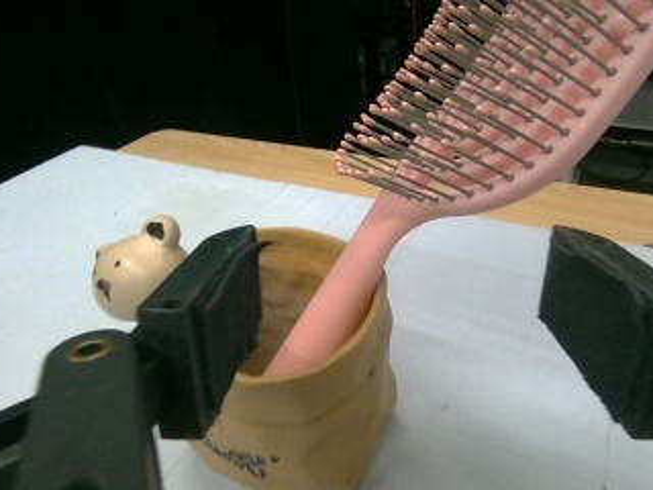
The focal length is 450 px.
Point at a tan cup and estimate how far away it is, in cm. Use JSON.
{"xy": [292, 435], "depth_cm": 12.6}
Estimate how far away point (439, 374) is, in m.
0.20
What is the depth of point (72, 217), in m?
0.34
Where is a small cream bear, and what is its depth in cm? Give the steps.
Position in the image: (137, 260)
Opposite edges: (100, 304), (170, 217)
Span in the image = sqrt((170 - 100)^2 + (304 - 217)^2) = 112 px
Physical span: about 3.0 cm
Distance = focal length * physical span / span in the image = 450 * 3.0 / 112 = 12.1 cm
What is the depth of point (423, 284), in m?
0.25
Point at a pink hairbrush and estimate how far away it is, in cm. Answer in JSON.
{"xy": [509, 107], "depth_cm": 8.7}
